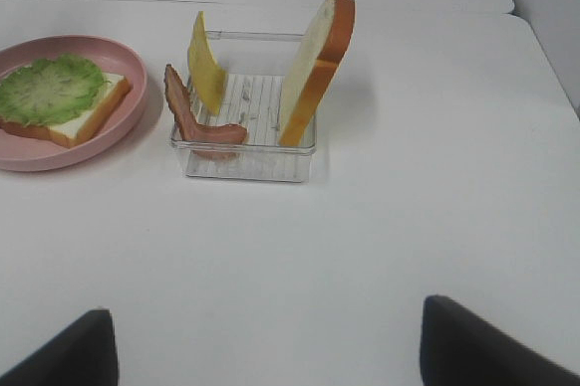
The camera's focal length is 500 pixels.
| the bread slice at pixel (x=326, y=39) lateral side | right |
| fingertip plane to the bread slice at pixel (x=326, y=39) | 0.34 metres |
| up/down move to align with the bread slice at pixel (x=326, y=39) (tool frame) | 0.05 metres up |
